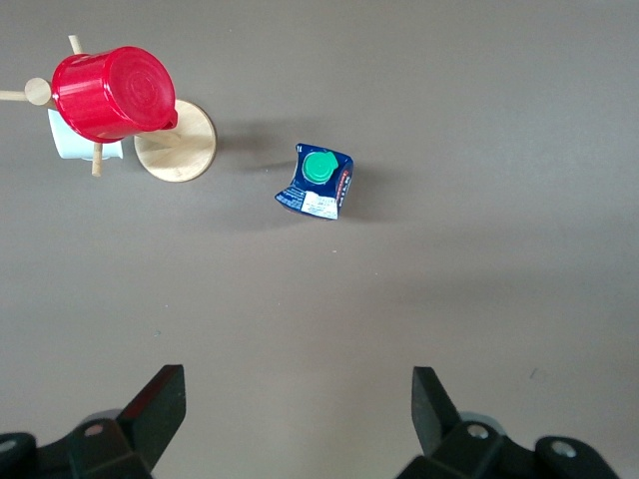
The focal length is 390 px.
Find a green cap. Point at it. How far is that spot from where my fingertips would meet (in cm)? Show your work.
Where the fingertips would meet: at (298, 390), depth: about 16.4 cm
Green cap: at (320, 164), depth: about 40.5 cm
Ahead = object depth - fingertip depth = 40.5 - 16.4 = 24.1 cm
Right of the fingertips: about 0.9 cm
Down from the fingertips: about -14.5 cm
Distance = sqrt(ahead^2 + right^2 + down^2) = sqrt(24.1^2 + 0.9^2 + (-14.5)^2) = 28.1 cm
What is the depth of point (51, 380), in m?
0.654
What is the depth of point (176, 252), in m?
0.622
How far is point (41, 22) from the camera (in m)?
0.582
